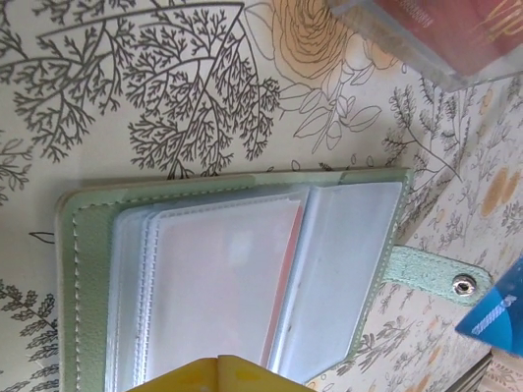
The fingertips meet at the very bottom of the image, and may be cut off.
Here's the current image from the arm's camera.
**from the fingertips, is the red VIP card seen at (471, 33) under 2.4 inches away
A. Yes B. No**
B. No

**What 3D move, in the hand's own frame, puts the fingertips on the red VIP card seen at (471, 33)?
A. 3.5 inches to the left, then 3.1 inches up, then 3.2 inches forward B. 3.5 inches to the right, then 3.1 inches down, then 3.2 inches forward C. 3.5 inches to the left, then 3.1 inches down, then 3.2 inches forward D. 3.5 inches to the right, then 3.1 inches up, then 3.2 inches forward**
D. 3.5 inches to the right, then 3.1 inches up, then 3.2 inches forward

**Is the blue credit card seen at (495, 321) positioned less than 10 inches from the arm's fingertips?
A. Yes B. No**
A. Yes

